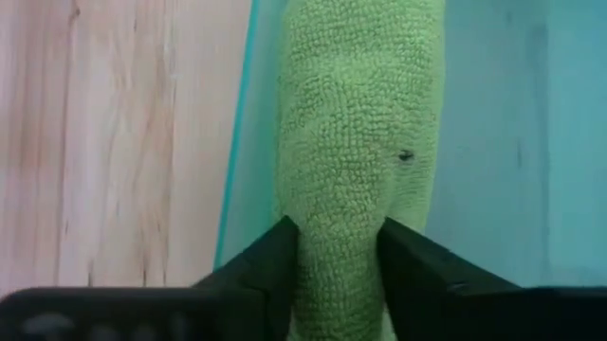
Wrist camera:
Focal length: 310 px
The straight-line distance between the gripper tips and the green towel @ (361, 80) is 0.050 meters.
